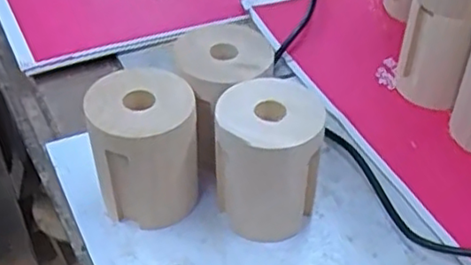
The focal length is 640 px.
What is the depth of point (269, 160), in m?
0.46
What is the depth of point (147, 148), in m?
0.46
